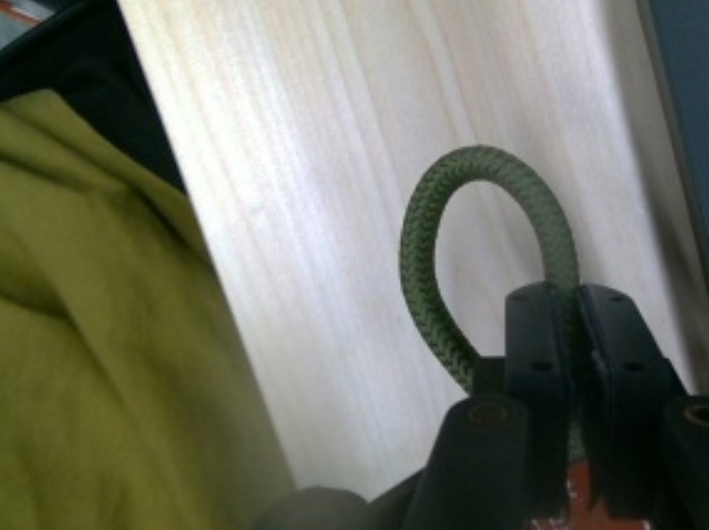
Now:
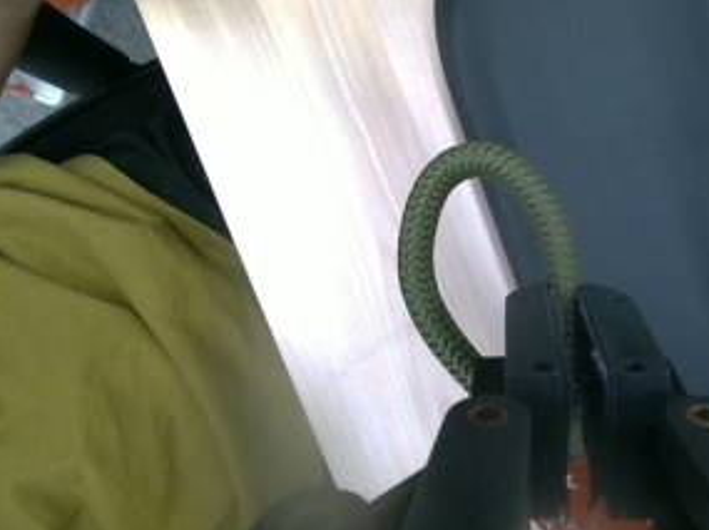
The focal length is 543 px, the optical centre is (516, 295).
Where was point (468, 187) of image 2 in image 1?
[627, 160]
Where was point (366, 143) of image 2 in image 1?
[440, 68]
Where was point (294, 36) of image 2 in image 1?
out of view
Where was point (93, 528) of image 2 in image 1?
out of view
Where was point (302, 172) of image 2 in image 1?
[322, 120]
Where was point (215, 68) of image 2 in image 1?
out of view
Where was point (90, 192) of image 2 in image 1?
[25, 142]
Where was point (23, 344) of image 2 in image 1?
out of view
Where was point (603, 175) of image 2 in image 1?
out of view
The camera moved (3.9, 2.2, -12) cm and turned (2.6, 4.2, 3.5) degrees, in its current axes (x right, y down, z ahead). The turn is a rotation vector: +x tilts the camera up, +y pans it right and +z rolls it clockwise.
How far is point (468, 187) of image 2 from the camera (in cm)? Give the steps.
Same point in image 1: (627, 160)
Lens distortion: small
Corrected for the turn = (627, 160) rotated by (-2.6, -4.2, -3.5) degrees = (578, 182)
Shift in x = 578 - 468 = 110 px
Pixels from centre = 578 - 516 = 62 px
Depth = (focal length * move right - pixels from centre * move ahead) / shift = (543 * 3.9 - 62 * (-12)) / 110 = (2117.7 - (-744)) / 110 = 2861.7 / 110 = 26.0 cm
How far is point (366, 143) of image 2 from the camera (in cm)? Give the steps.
Same point in image 1: (440, 68)
Lens distortion: small
Corrected for the turn = (440, 68) rotated by (-2.6, -4.2, -3.5) degrees = (388, 100)
Shift in y = 100 - 143 = -43 px
Pixels from centre = 100 - 295 = -195 px
Depth = (focal length * move down - pixels from centre * move ahead) / shift = (543 * 2.2 - (-195) * (-12)) / (-43) = (1194.6 - 2340) / (-43) = -1145.4 / (-43) = 26.6 cm
